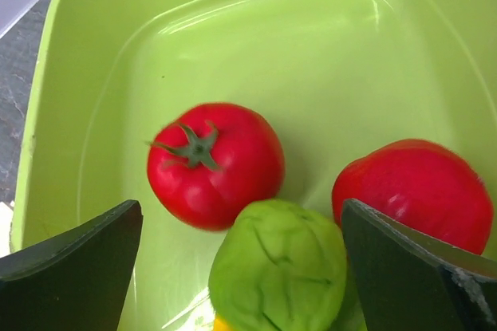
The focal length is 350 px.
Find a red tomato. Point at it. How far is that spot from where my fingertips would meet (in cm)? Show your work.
Where the fingertips would meet: pixel (241, 206), depth: about 14.9 cm
Red tomato: pixel (216, 166), depth: about 18.6 cm
Forward = object depth - fingertip depth = 18.6 - 14.9 = 3.7 cm
Right of the fingertips: about -1.4 cm
Down from the fingertips: about -1.8 cm
Distance = sqrt(forward^2 + right^2 + down^2) = sqrt(3.7^2 + (-1.4)^2 + (-1.8)^2) = 4.3 cm
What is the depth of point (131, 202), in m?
0.138
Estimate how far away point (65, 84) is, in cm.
23.9
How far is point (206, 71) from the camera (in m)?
0.284
